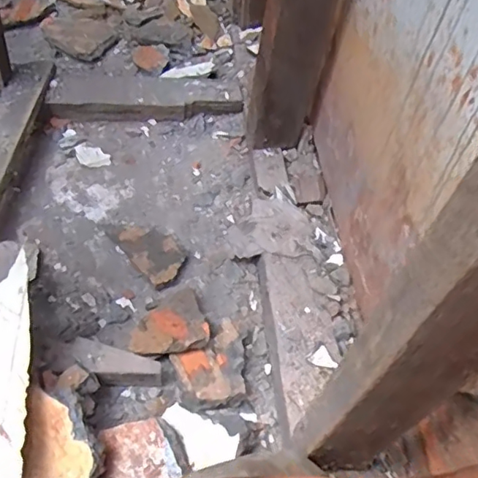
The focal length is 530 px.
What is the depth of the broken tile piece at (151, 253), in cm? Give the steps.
Edge pixels: (107, 224), (168, 285)
Physical span ≈ 17.9 cm
Span in the image = √((168 - 107)² + (285 - 224)²) = 86 px
Depth = focal length × physical span / span in the image = 530 × 17.9 / 86 = 110.3 cm
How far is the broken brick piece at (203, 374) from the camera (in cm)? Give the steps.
Edge pixels: (176, 378), (243, 378)
Physical span ≈ 11.4 cm
Span in the image = 243 - 176 = 67 px
Depth = focal length × physical span / span in the image = 530 × 11.4 / 67 = 90.2 cm
